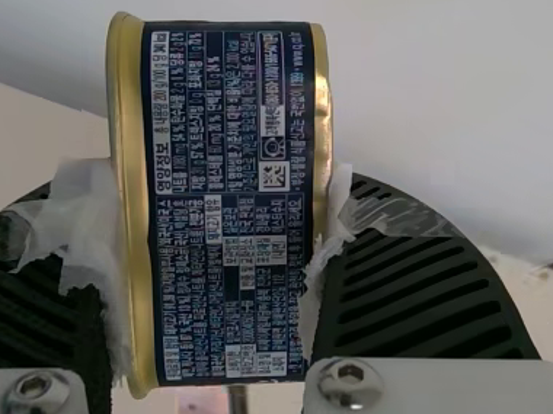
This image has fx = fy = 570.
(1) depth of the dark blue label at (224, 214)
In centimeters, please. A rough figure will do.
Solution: 12 cm
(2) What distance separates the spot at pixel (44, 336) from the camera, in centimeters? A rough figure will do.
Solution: 8 cm
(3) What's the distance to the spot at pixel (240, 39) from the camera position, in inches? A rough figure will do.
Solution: 4 in
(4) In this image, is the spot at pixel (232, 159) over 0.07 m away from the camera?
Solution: yes
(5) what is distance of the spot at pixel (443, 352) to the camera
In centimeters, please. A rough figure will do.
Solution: 8 cm
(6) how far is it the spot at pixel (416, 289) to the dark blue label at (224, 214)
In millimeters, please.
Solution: 42 mm
